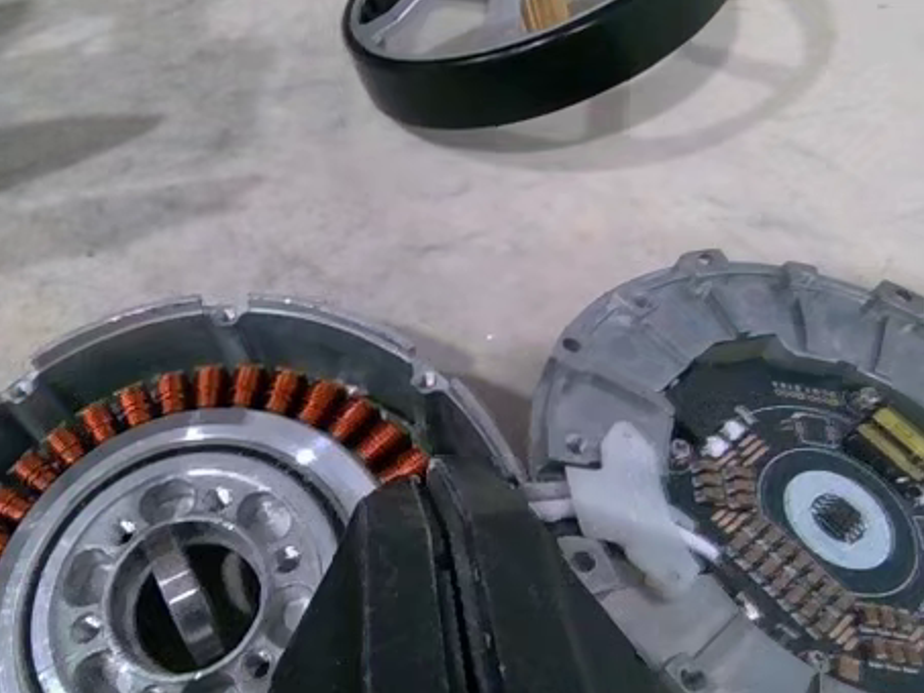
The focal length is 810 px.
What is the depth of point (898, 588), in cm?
10.9
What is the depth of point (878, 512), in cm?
11.5
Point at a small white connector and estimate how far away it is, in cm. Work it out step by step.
Position in the image: (633, 506)
Endpoints: (599, 459), (682, 595)
Span in pixels = √((682 − 599)² + (595 − 459)²) = 159 px
True span ≈ 2.0 cm
Depth = focal length × true span / span in pixels = 810 × 2.0 / 159 = 10.2 cm
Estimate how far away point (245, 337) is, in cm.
13.1
